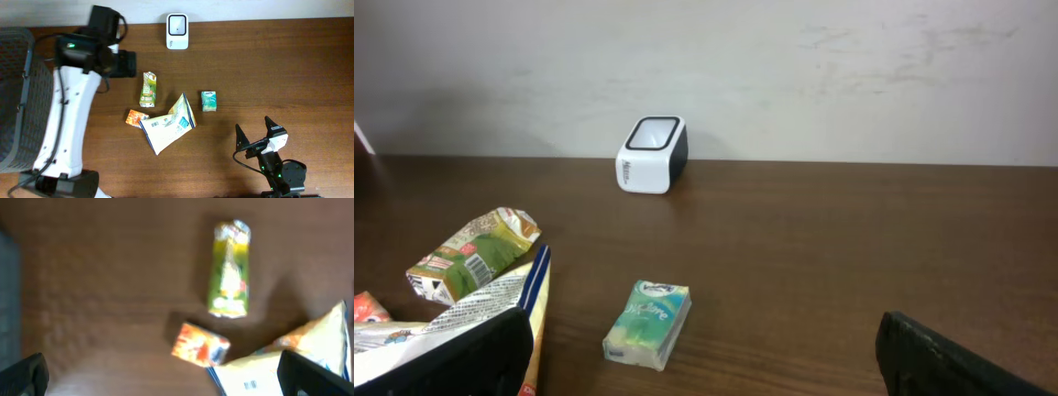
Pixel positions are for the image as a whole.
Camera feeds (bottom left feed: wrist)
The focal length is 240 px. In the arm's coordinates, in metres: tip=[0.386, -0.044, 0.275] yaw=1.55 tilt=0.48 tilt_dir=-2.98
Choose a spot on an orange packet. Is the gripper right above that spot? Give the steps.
Orange packet: at (200, 345)
Spot straight below the gripper: (180, 304)
Gap right in the image ≈ 0.031 m
Gap up in the image ≈ -0.059 m
Image right, in the arm's axes = (cos(yaw), sin(yaw)) = (cos(1.55), sin(1.55)) = (0.021, 1.000)
Image up, in the arm's axes = (-sin(yaw), cos(yaw)) = (-1.000, 0.021)
Move = gap right × image right + gap up × image up = 0.031 × (0.021, 1.000) + (-0.059) × (-1.000, 0.021) = (0.060, 0.030) m
Target = tip + move = (0.386, -0.044) + (0.060, 0.030) = (0.446, -0.014) m
Distance to move = √(0.060² + 0.030²) = 0.067 m
Lined up (within 0.02 m)? 0.067 ≥ 0.02, so no
